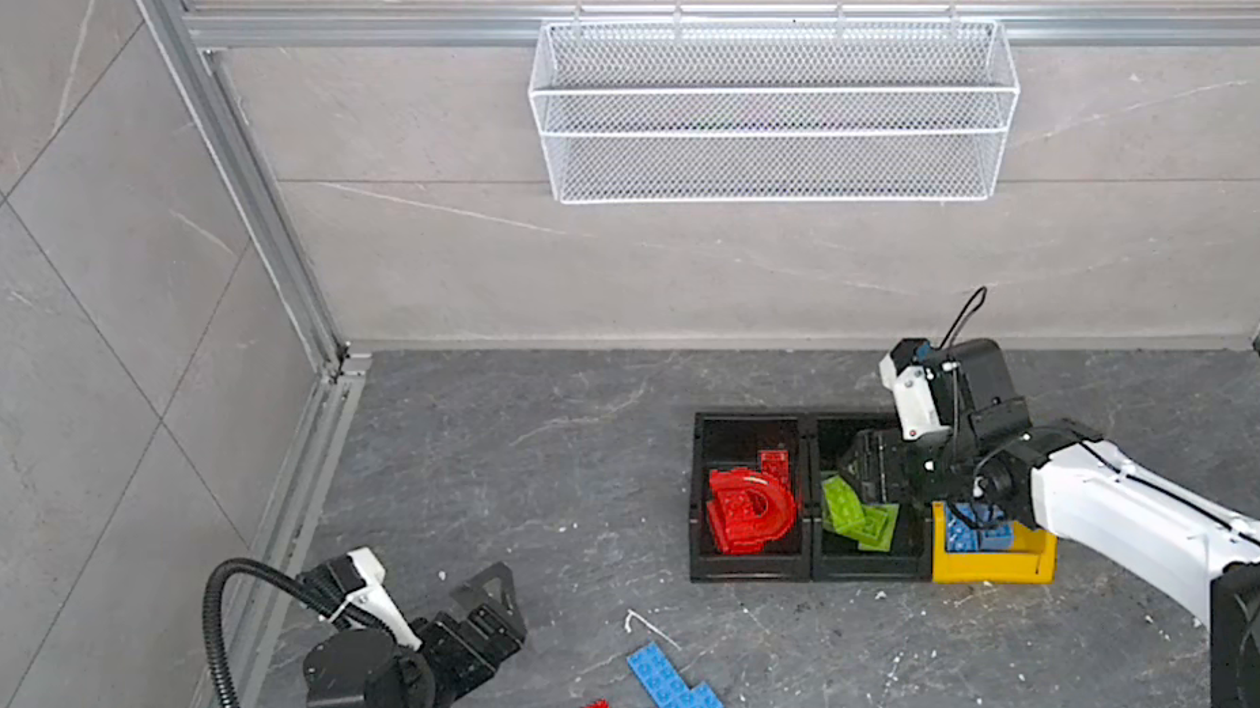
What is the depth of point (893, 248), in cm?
116.4
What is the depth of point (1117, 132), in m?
1.04
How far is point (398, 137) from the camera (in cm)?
104.4
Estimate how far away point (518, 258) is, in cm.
115.5
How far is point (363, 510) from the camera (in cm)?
108.3
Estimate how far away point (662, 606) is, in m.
1.00
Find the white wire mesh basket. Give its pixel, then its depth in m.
(886, 120), 0.903 m
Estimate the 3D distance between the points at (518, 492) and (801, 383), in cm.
35.5
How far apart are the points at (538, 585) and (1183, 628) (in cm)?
65.3
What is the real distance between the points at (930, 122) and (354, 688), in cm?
66.5
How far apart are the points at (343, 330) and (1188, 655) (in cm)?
104.1
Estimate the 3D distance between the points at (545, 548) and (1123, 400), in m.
0.70
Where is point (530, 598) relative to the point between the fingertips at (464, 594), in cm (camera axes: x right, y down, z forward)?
2.0, 3.1, 16.4
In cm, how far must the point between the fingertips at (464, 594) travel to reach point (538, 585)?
17.6
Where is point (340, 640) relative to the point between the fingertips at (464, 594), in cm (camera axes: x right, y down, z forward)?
-2.5, -0.1, -19.2
